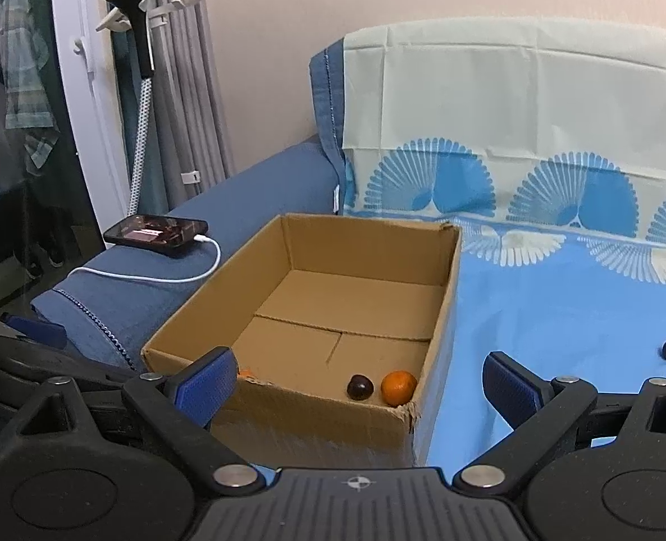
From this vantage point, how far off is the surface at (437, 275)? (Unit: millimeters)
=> around 622 millimeters
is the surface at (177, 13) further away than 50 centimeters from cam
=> yes
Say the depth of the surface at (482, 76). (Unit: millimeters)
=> around 721 millimeters
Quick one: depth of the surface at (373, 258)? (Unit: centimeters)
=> around 65.0 centimeters
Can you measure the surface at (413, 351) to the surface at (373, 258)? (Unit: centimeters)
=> around 18.2 centimeters
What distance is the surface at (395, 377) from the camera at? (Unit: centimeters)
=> around 43.6 centimeters
